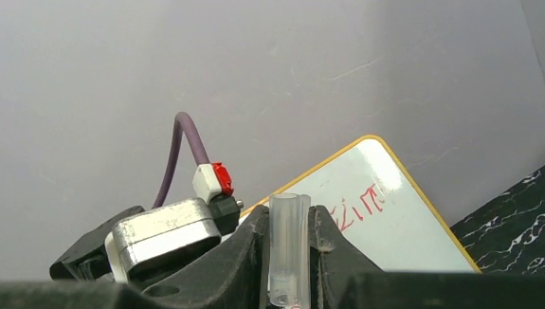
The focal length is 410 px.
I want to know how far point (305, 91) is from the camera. around 0.644 m
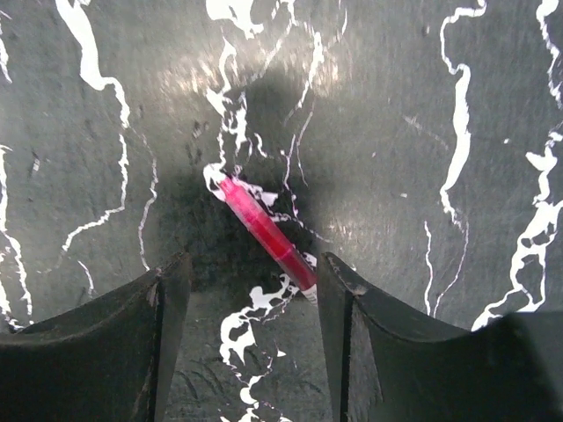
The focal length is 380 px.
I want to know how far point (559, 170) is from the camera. around 0.163 m
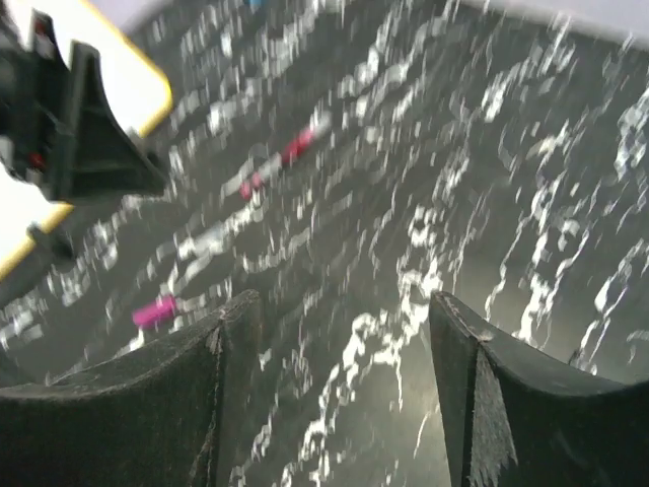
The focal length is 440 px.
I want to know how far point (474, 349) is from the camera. around 0.089 m
